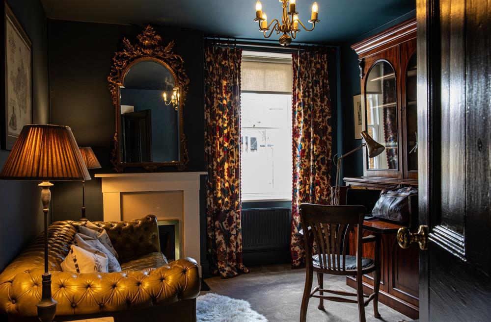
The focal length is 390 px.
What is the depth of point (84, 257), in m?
2.23
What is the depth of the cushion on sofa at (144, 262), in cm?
315.6
